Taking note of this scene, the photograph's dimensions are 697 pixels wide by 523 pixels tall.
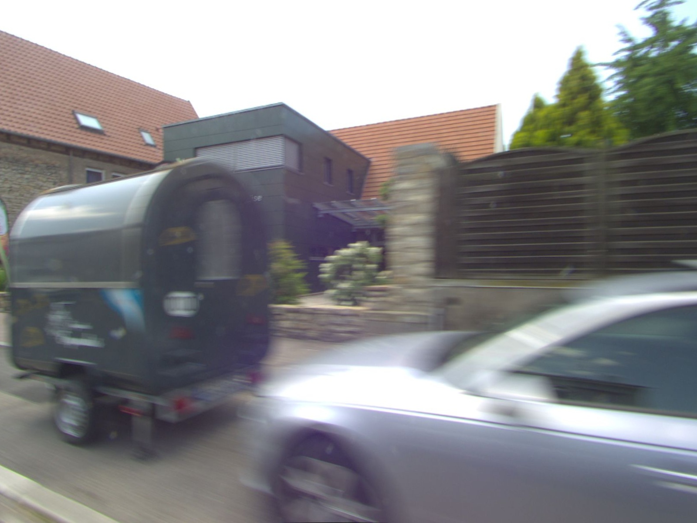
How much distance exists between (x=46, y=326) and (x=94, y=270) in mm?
983

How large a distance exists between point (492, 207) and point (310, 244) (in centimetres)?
1319

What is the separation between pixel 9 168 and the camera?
59.0ft

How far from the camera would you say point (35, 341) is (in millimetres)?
3844

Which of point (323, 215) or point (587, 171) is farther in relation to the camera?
point (323, 215)

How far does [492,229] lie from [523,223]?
1.34ft

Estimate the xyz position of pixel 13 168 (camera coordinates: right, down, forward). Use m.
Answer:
(-14.55, -3.89, 18.10)

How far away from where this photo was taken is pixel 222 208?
384 cm

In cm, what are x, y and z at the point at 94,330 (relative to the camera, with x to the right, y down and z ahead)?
(-208, 54, 341)

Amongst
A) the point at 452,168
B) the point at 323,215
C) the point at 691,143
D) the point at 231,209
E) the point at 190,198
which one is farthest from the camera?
the point at 323,215

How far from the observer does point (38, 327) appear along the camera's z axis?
3823mm

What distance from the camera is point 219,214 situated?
382cm

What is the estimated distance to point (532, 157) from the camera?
610 centimetres

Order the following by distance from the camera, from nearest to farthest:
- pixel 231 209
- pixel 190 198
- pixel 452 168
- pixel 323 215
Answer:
pixel 190 198 → pixel 231 209 → pixel 452 168 → pixel 323 215

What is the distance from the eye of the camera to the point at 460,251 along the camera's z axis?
649cm

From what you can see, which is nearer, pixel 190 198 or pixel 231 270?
pixel 190 198

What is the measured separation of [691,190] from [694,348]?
3.70m

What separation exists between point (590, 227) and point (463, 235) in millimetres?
1639

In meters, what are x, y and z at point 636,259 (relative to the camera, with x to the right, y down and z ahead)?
(3.69, -0.02, 5.63)

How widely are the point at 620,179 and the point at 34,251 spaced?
673 cm

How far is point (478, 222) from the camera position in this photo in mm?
6387

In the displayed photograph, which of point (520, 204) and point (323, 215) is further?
point (323, 215)

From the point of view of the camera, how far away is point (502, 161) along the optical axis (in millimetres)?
6257
